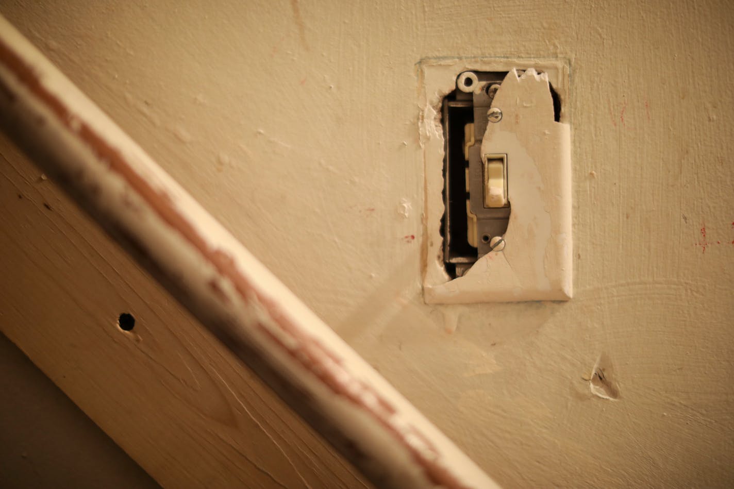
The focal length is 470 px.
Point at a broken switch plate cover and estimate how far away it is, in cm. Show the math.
Pixel: (495, 179)
Endpoints: (493, 60), (500, 300)
Span in the image = √((500 − 493)² + (300 − 60)²) = 240 px
Physical span ≈ 11.4 cm
Distance from the camera = focal length × physical span ÷ span in the image = 470 × 11.4 ÷ 240 = 22.3 cm
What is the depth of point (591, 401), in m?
0.229
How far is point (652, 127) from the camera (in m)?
0.230
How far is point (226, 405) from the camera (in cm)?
18.7
